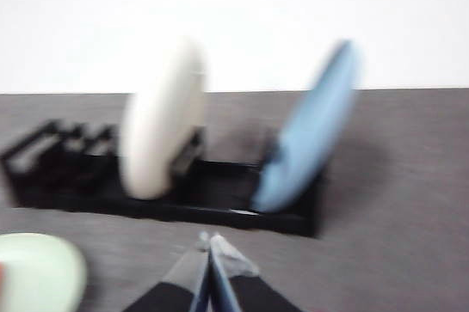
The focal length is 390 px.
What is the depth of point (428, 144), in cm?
54.5
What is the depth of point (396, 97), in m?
0.692
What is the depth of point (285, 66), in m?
0.755
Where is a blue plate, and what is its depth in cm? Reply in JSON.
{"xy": [311, 130], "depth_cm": 34.2}
